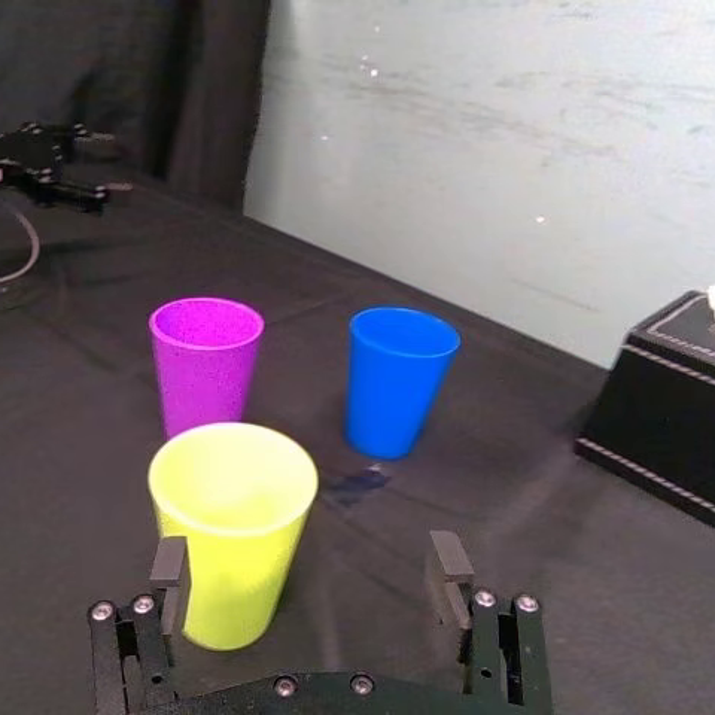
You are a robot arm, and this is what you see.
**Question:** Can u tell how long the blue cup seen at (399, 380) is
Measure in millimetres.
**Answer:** 96

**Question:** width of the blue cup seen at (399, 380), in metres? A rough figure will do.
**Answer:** 0.06

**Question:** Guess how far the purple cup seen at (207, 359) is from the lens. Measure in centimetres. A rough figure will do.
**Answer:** 31

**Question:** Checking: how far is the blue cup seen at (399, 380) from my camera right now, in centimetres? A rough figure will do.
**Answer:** 34

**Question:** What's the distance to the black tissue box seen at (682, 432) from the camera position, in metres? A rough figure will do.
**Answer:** 0.34

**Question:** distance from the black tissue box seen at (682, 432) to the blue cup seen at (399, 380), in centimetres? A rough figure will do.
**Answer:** 17

